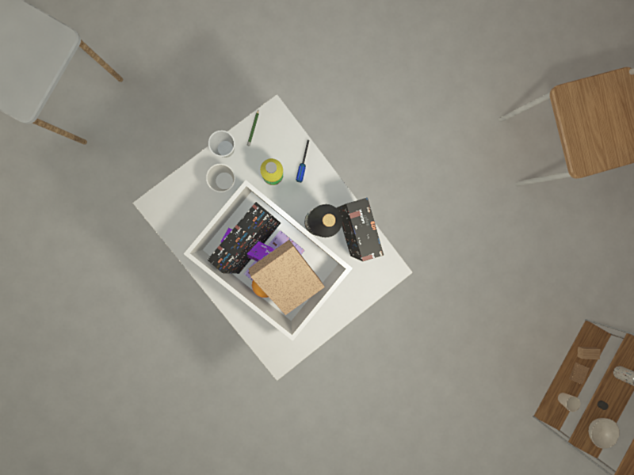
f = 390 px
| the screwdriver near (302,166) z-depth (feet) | 4.0 |
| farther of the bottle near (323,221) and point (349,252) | point (349,252) |
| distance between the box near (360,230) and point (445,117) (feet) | 4.8 |
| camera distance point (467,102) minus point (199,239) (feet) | 3.8 |
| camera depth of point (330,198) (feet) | 4.1 |
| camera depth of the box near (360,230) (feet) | 3.5 |
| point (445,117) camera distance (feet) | 7.3 |
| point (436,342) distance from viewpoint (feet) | 7.4 |
